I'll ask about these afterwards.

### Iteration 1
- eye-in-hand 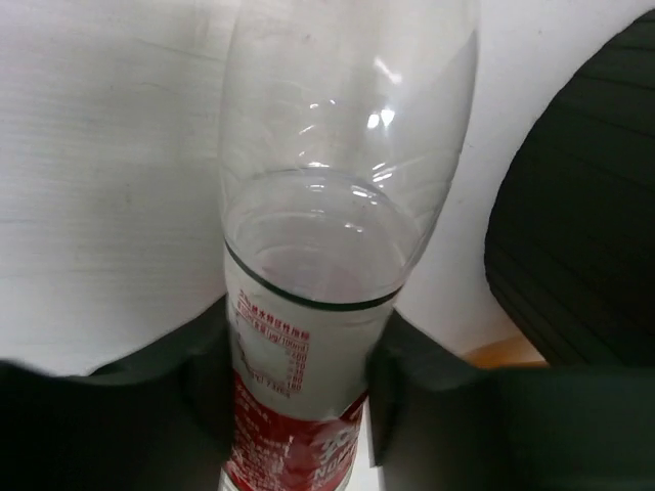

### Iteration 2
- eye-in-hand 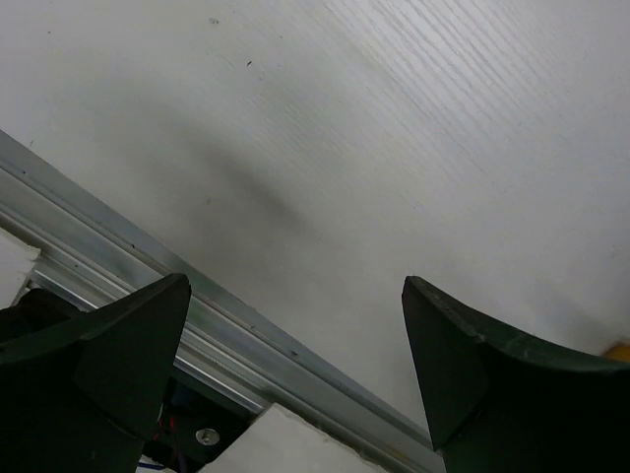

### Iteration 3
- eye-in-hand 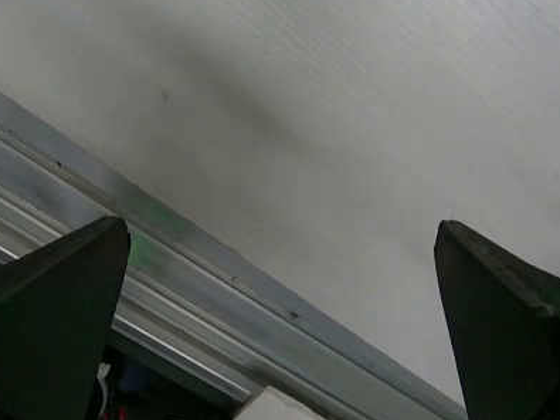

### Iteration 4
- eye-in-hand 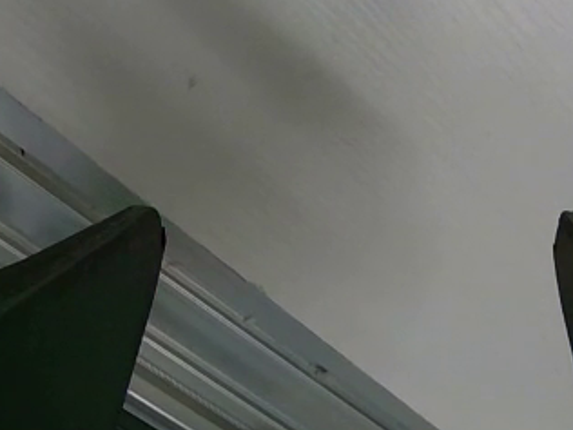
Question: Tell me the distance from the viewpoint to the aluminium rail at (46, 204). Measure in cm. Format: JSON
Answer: {"estimate_cm": 28.0}

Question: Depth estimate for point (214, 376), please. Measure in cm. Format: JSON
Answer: {"estimate_cm": 31.8}

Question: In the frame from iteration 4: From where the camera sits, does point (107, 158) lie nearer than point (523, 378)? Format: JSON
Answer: {"estimate": true}

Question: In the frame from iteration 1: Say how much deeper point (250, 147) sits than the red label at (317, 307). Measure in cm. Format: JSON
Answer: {"estimate_cm": 4.1}

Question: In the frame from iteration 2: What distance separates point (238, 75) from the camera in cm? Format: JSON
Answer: {"estimate_cm": 22.3}

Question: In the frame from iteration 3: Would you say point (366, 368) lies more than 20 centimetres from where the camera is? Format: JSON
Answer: {"estimate": true}

